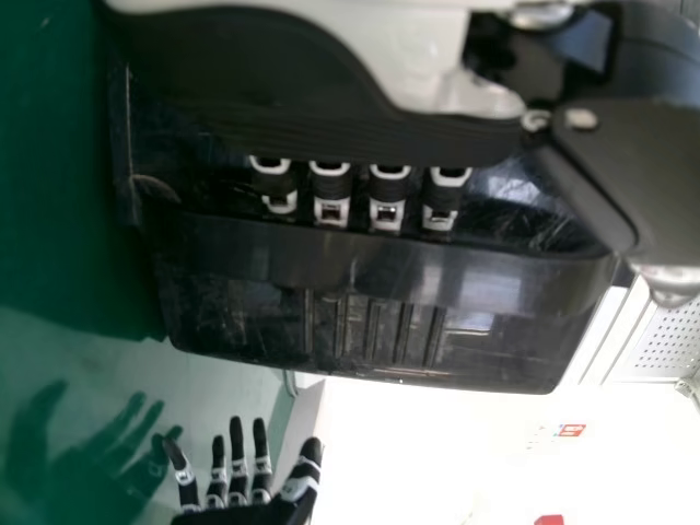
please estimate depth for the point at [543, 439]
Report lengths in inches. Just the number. 31.8
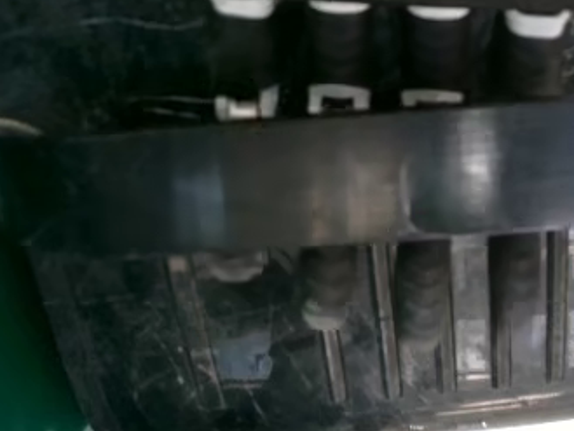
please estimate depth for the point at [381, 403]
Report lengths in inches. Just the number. 8.3
